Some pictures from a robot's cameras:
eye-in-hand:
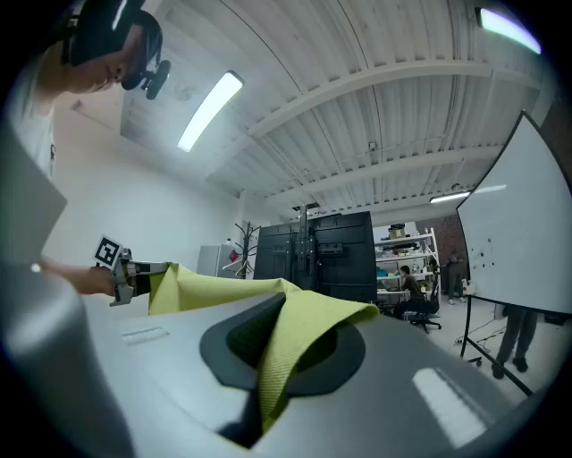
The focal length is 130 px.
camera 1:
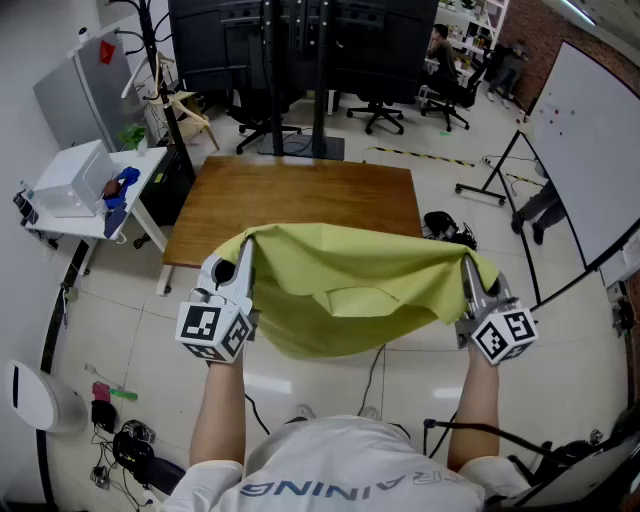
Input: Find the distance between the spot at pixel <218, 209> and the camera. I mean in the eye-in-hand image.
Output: 2.56 m
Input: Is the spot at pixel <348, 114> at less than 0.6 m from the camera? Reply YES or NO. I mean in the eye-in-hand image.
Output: NO
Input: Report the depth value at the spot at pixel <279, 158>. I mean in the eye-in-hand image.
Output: 2.07 m
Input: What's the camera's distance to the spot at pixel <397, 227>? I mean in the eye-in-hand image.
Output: 2.65 m
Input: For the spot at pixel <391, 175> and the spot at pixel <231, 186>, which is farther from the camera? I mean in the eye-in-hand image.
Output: the spot at pixel <231, 186>
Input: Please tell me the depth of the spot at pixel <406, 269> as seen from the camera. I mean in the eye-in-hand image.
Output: 1.99 m
